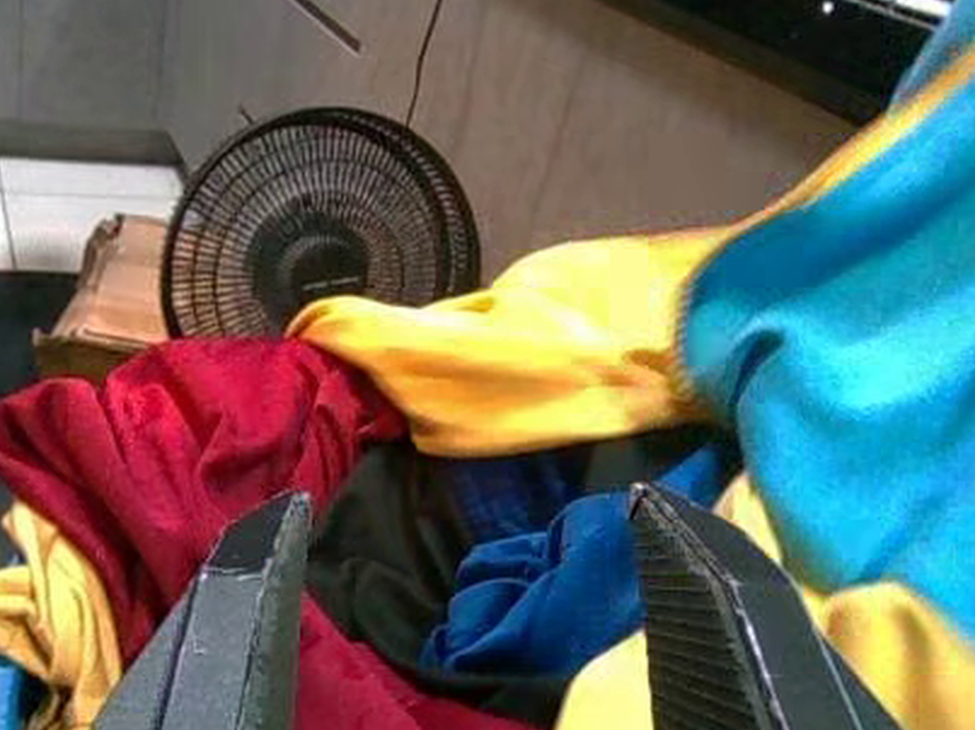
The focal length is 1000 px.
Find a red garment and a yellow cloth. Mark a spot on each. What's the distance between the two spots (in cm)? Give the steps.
Red garment: pixel (202, 429), depth ≈ 33.1 cm
Yellow cloth: pixel (39, 610), depth ≈ 26.0 cm
Offset in the image plane ≈ 5.6 cm
Depth offset = 33.1 - 26.0 = 7.1 cm
Total distance = √(offset in the image plane² + depth offset²) = √(5.6² + 7.1²) = 9.0 cm
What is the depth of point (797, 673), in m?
0.08
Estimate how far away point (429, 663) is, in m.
0.29
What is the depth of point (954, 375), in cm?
22.3
